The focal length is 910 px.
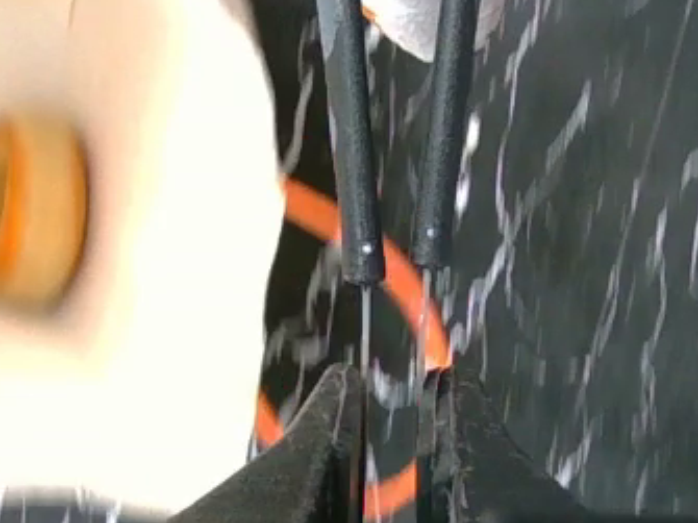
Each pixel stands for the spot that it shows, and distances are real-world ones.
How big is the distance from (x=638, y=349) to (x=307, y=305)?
0.491ft

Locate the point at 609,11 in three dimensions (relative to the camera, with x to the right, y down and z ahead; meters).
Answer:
(0.087, -0.083, 0.293)

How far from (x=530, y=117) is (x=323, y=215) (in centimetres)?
10.4

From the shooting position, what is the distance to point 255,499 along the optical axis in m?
0.090

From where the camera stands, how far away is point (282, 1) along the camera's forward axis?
40.2cm

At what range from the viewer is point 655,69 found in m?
0.280

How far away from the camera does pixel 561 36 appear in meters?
0.305

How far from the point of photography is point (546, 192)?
12.05 inches

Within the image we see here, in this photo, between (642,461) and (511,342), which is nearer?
(642,461)

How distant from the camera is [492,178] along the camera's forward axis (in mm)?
321

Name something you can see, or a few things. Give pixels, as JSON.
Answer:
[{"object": "orange ring", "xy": [28, 207]}]

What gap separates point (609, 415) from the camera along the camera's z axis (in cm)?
28.5

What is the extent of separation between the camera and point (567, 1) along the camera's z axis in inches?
11.97

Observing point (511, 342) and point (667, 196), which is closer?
point (667, 196)

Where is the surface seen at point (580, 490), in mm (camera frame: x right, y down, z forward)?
(77, 76, 291)

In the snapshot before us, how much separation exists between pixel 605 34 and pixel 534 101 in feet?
0.108

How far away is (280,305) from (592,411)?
0.504 feet

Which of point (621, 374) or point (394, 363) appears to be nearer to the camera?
point (621, 374)
